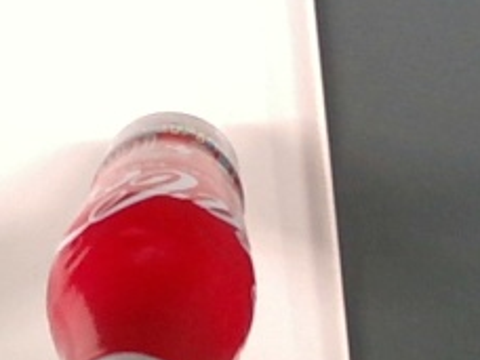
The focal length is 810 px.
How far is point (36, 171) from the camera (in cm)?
37.2
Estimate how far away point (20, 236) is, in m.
0.38
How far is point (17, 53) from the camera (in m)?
0.36
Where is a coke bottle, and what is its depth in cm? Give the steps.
Position in the image: (152, 268)
Endpoints: (51, 331), (240, 343)
Size in pixels = sqrt((240 - 51)^2 + (343 - 331)^2) = 189 px
Physical size: about 4.1 cm
Depth = focal length * physical size / size in pixels = 810 * 4.1 / 189 = 17.6 cm
